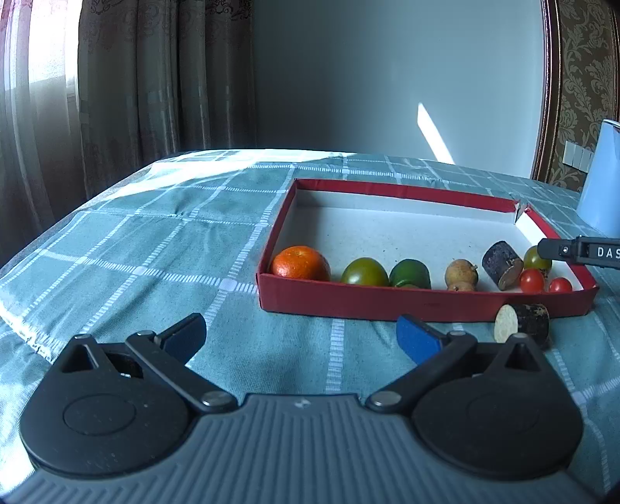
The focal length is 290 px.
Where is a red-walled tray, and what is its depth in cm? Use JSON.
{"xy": [387, 300], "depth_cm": 17.9}
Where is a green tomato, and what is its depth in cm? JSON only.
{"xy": [364, 272], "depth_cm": 19.2}
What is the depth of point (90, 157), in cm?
61.1
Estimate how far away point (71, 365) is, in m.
0.065
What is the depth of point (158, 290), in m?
0.217
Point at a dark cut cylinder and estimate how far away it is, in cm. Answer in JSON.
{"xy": [502, 264], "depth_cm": 20.8}
